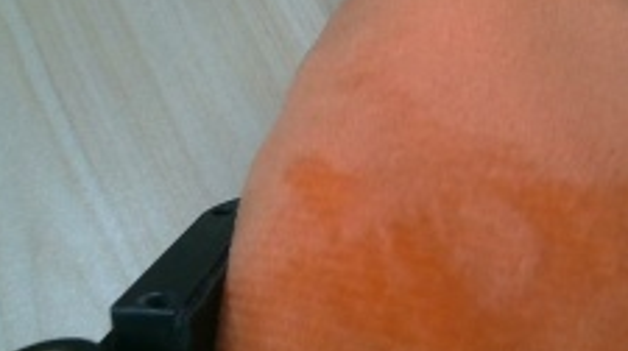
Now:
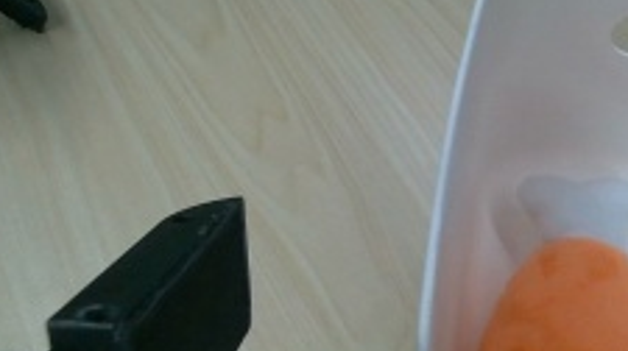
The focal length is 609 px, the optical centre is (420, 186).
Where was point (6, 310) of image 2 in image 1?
[179, 178]
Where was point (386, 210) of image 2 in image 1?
out of view
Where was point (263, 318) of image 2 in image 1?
out of view
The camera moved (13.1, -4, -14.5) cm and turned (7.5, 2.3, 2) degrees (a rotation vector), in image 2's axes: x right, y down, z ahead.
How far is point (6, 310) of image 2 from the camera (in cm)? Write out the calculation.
Match in image 1: (179, 178)
Lens distortion: small
Without the rotation = (179, 178) rotated by (-7.5, -2.3, -2) degrees = (149, 268)
Disparity in x = 149 - 6 = 143 px
Pixels from centre = 149 - 420 = -271 px
Depth = (focal length · move right - pixels from centre · move ahead) / disparity = (609 · 13.1 - (-271) · (-14.5)) / 143 = (7977.9 - 3929.5) / 143 = 4048.4 / 143 = 28.3 cm
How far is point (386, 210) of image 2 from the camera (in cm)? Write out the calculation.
Match in image 1: out of view, so can't triangulate
Estimated depth ≈ 30.0 cm
